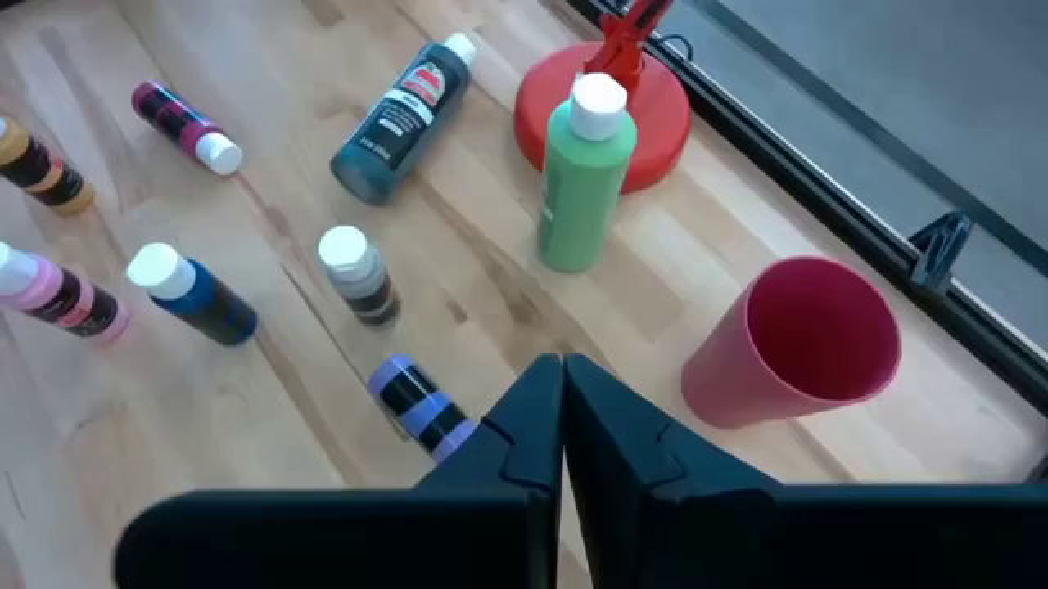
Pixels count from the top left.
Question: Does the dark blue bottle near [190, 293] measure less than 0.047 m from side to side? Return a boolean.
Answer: true

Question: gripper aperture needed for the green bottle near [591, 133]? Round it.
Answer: approximately 0.05 m

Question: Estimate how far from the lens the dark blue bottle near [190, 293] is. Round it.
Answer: approximately 0.31 m

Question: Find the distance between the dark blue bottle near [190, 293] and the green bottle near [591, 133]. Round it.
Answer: approximately 0.25 m

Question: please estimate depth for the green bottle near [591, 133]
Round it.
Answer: approximately 0.27 m

